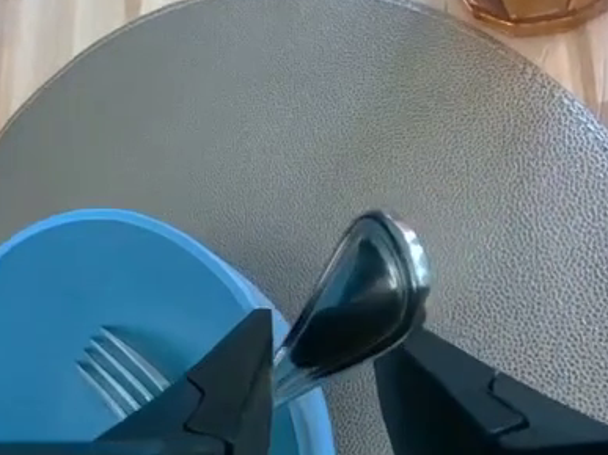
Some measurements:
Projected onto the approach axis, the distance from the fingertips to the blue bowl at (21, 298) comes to 6.4 centimeters.
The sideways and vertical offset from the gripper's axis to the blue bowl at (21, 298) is 10.2 centimeters to the left and 2.2 centimeters down.
